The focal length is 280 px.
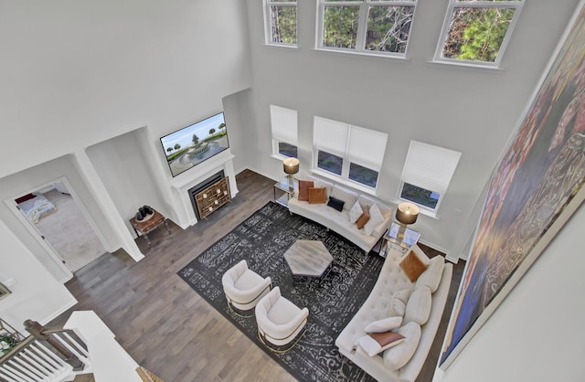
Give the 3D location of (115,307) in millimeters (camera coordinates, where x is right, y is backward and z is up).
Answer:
(-3380, -5320, -2227)

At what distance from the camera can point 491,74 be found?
13.5ft

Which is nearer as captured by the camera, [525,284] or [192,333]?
[525,284]

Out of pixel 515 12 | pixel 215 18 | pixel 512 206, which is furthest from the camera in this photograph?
pixel 215 18

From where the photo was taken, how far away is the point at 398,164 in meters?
5.73

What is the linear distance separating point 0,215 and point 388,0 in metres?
7.54

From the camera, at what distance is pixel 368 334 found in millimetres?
4098

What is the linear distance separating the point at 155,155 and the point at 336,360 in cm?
517

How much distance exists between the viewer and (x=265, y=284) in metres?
4.89

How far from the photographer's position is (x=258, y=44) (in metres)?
6.49

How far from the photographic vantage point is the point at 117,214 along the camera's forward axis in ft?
18.6

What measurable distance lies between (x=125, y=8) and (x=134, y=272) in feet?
16.3

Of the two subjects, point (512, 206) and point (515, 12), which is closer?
point (512, 206)

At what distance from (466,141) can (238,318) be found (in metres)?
5.10

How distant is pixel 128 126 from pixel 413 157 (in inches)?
217

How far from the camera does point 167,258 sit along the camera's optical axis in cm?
626

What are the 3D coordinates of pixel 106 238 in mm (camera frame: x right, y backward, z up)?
(-4168, -6238, -1055)

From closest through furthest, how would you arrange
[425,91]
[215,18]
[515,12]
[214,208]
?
[515,12] < [425,91] < [215,18] < [214,208]

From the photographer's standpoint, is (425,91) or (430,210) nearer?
(425,91)

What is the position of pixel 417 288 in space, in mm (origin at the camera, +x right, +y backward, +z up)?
(2008, -4480, -1567)

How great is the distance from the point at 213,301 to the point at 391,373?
3.33 meters

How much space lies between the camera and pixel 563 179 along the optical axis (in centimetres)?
101

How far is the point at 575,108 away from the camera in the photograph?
1.22 metres
